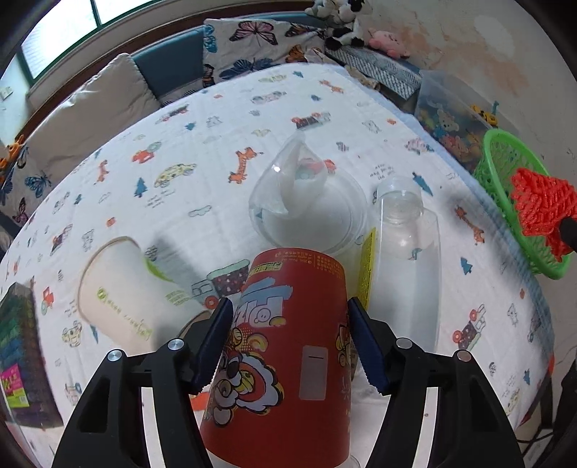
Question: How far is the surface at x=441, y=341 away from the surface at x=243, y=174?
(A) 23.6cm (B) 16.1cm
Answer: A

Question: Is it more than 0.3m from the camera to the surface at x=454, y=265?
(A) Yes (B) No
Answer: B

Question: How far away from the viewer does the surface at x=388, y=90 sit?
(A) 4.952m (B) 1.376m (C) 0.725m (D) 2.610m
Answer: C

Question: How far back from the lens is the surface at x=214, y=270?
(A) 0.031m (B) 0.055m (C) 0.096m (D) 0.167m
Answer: D

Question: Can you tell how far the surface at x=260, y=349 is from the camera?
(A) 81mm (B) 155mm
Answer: A

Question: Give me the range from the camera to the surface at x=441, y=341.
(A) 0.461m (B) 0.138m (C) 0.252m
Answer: B

